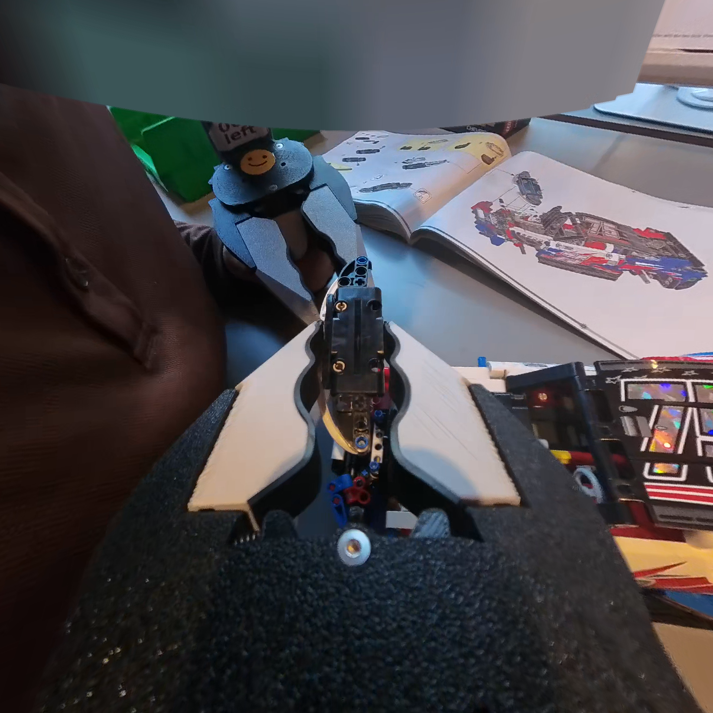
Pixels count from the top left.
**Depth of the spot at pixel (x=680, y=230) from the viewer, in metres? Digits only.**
0.270

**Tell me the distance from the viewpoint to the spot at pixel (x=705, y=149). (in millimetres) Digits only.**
326

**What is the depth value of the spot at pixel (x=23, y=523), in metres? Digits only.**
0.118

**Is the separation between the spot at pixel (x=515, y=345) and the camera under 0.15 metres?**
no

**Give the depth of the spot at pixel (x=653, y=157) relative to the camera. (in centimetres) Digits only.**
33.5

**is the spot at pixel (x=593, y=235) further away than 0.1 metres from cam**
yes

